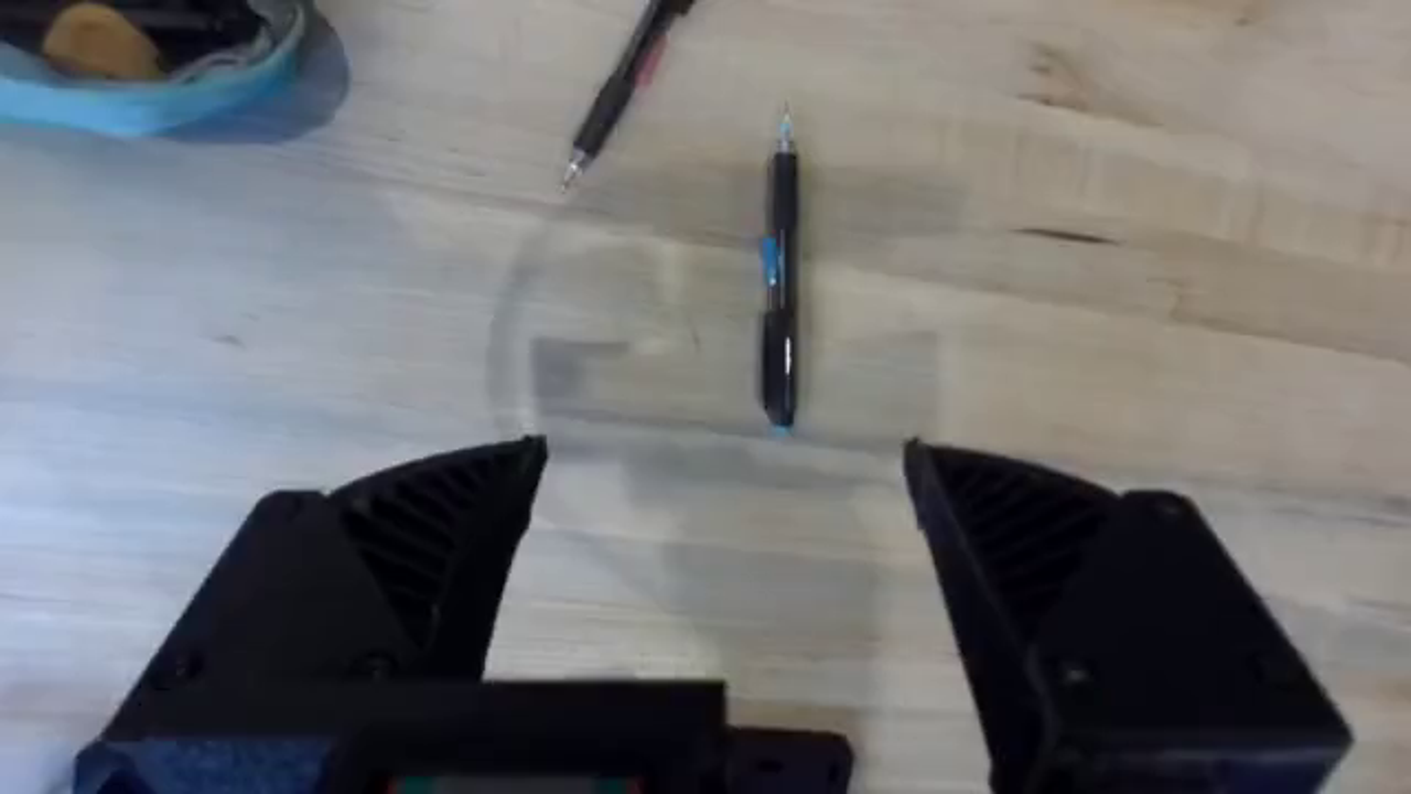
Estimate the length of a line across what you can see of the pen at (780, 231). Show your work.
Real size ≈ 14.1 cm
Edges: (780, 122), (780, 428)
Size in pixels = 428 - 122 = 306 px
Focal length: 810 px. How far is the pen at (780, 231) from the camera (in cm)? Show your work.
Depth = focal length * real size / size in pixels = 810 * 14.1 / 306 = 37.3 cm
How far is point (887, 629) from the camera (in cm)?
42.5
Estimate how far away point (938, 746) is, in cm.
44.4
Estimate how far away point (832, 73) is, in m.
0.366
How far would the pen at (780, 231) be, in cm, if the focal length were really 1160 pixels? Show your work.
Depth = focal length * real size / size in pixels = 1160 * 14.1 / 306 = 53.5 cm
